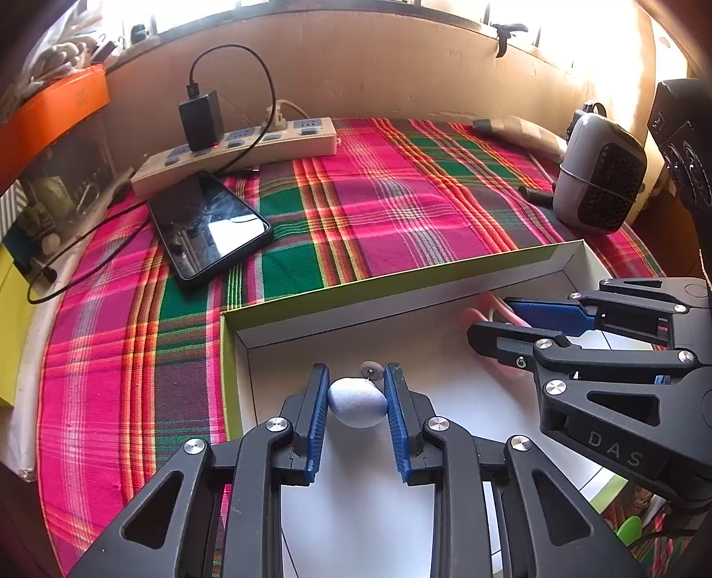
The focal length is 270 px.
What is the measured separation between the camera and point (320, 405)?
9.3cm

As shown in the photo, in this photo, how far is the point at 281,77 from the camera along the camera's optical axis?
30.2cm

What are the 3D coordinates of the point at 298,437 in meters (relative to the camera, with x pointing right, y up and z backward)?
(-0.017, -0.040, -0.073)

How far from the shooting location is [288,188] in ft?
0.74

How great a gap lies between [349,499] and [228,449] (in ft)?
0.20

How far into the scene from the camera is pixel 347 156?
27.4cm

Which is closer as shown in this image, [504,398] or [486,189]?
[504,398]

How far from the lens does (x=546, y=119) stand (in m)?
0.41

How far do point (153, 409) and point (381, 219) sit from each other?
20.1cm

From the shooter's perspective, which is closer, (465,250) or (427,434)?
(427,434)

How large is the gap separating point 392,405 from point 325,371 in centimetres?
3.5

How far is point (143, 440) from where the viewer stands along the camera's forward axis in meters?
0.10

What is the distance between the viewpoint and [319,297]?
0.397 ft

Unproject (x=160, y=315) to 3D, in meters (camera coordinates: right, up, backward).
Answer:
(-0.127, -0.009, -0.146)

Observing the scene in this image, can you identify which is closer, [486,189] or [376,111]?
[486,189]

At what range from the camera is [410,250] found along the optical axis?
0.597 ft

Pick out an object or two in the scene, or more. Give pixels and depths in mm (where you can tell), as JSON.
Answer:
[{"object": "black phone", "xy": [208, 230], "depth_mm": 181}, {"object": "grey heater", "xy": [601, 177]}, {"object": "charger", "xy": [201, 122], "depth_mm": 216}]

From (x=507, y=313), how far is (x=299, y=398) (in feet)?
0.37
